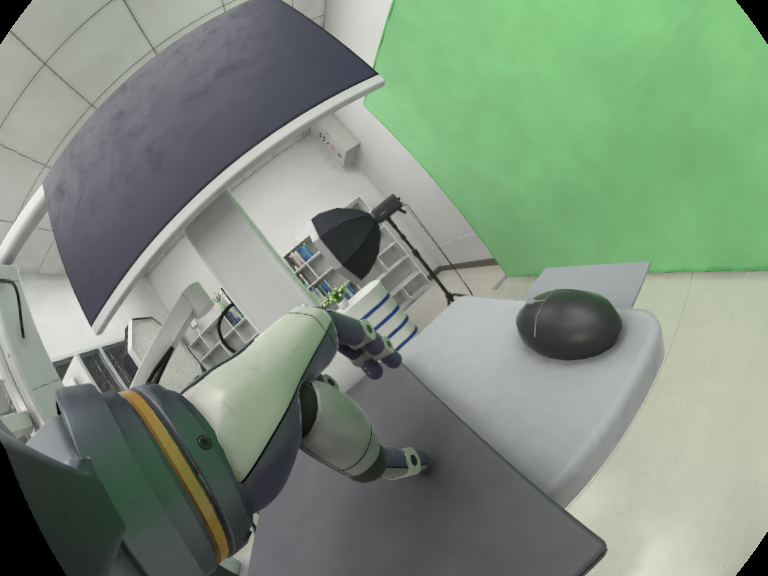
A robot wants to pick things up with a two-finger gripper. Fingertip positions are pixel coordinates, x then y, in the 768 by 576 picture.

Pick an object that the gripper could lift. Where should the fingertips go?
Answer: [[565, 375], [613, 293]]

